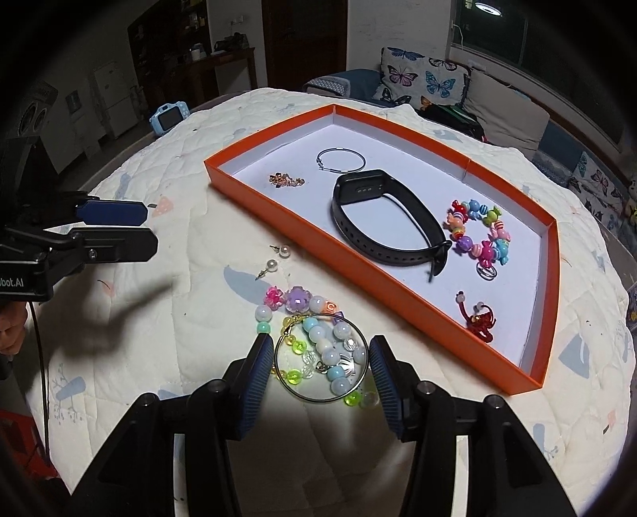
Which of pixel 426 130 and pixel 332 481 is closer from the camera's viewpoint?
pixel 332 481

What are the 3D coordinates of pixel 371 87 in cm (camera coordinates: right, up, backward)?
(34.6, 125.9, -125.8)

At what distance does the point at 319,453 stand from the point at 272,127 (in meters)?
0.278

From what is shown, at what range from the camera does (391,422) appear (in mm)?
74

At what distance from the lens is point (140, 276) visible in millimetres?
154

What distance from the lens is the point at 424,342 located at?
0.131m

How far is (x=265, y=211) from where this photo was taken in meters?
0.165

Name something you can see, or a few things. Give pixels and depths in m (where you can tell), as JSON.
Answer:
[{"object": "thin gold hoop", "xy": [321, 360]}, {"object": "silver hoop", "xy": [341, 161]}, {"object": "red charm", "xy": [478, 322], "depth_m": 0.124}, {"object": "candy-bead bracelet", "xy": [480, 235]}, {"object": "small gold chain", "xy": [287, 181]}, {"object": "black watch band", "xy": [390, 223]}]

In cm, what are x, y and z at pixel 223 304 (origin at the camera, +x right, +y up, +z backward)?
(-6.0, -1.8, -14.2)

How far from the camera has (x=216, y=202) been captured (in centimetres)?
19.7

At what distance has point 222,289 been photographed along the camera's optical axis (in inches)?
5.85

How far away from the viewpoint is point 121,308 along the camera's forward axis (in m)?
0.138

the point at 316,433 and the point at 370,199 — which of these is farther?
the point at 370,199

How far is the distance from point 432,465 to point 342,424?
0.232ft

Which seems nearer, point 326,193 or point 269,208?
point 269,208

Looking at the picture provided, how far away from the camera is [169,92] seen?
178.3 cm

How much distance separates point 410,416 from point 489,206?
0.754 ft

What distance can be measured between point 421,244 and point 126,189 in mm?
338
